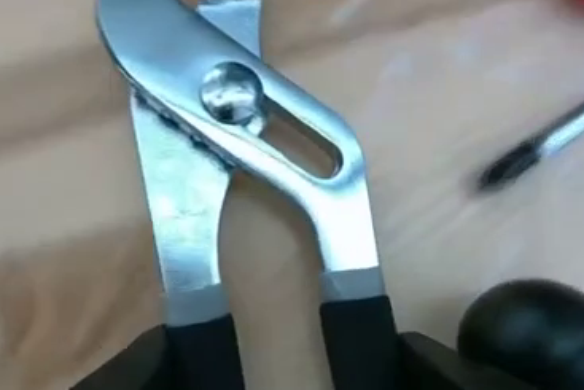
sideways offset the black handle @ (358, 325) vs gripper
1.3 cm to the right
